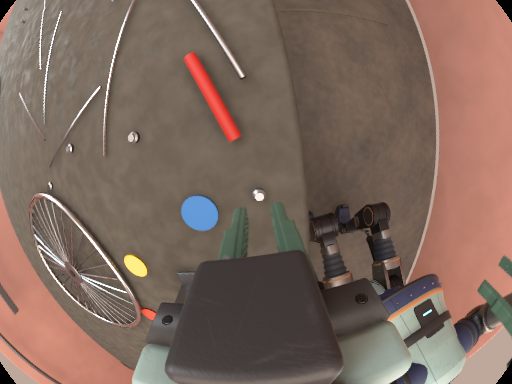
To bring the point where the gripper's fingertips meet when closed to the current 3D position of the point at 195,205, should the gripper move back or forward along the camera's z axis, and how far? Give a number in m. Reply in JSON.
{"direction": "forward", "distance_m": 0.146}

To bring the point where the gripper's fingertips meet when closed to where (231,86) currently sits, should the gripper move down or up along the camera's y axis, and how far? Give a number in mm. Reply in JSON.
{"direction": "up", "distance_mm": 184}

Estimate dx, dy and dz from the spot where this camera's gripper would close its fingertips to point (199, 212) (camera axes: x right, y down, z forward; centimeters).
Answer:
(-10.4, 1.7, 15.1)

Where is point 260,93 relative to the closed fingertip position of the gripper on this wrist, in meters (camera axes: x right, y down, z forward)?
(0.004, -0.172, 0.093)

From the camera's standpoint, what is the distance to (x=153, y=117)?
0.267m

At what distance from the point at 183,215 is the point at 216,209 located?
2.57 inches

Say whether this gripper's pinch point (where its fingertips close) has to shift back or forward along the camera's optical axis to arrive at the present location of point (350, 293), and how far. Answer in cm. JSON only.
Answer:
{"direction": "back", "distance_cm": 11.7}

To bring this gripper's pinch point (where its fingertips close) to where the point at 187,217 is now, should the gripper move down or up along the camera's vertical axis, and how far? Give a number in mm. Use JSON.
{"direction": "down", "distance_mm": 28}

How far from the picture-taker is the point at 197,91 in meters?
0.256

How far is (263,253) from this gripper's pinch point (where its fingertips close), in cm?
21.6

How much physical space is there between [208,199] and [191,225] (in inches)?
2.56

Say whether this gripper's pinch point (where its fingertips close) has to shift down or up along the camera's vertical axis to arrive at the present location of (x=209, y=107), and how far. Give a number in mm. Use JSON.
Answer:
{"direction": "up", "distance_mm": 153}

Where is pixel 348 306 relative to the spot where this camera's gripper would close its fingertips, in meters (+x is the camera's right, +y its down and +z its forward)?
(0.026, 0.017, -0.122)

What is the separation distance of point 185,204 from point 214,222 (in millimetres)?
62

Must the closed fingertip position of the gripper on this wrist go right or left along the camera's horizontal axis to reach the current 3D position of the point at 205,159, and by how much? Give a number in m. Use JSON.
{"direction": "left", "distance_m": 0.086}

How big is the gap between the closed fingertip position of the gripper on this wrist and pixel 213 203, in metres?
0.165

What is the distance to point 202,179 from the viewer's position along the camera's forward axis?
305 mm

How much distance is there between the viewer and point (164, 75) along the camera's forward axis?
0.243m

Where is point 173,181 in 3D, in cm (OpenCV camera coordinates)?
(-14.6, -1.9, 30.5)

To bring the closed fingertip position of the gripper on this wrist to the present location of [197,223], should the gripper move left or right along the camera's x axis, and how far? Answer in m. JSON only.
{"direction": "left", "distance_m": 0.111}
